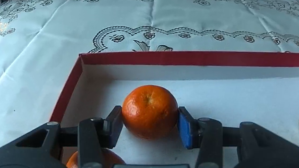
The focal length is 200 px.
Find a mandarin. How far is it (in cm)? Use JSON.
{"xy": [149, 112], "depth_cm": 12.9}
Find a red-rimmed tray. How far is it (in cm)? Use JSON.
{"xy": [199, 59], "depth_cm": 20.3}
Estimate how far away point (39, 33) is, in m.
0.305
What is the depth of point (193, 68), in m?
0.207
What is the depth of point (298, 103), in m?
0.178
